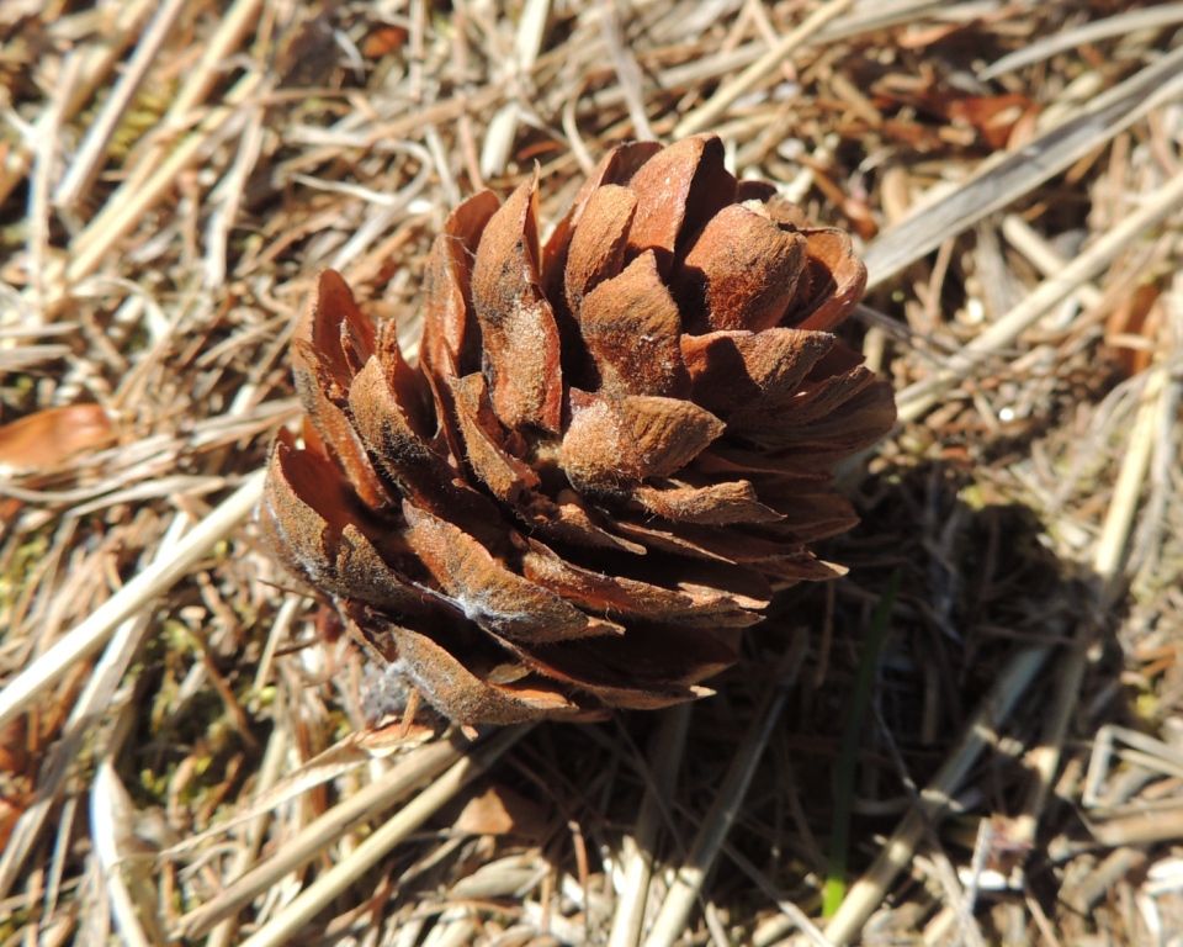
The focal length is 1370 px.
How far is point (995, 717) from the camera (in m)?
0.073
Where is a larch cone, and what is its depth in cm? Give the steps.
Pixel: (581, 442)
Edges: (344, 614), (847, 244)
Size in the image = sqrt((847 - 344)^2 + (614 - 244)^2) = 624 px
Actual size: about 2.6 cm
Depth = focal length * actual size / size in the image = 1370 * 2.6 / 624 = 5.7 cm
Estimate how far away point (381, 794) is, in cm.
6.6
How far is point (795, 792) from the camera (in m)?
0.071
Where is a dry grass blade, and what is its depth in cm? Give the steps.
Pixel: (328, 831)
Edges: (180, 932), (461, 737)
Size in the image = sqrt((461 - 180)^2 + (932 - 737)^2) = 342 px
Actual size: about 1.7 cm
Depth = focal length * actual size / size in the image = 1370 * 1.7 / 342 = 6.8 cm
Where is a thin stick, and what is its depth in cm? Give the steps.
Pixel: (1105, 597)
Edges: (1020, 841), (1161, 368)
Size in the image = sqrt((1161 - 1020)^2 + (841 - 368)^2) = 494 px
Actual size: about 2.7 cm
Depth = focal length * actual size / size in the image = 1370 * 2.7 / 494 = 7.5 cm
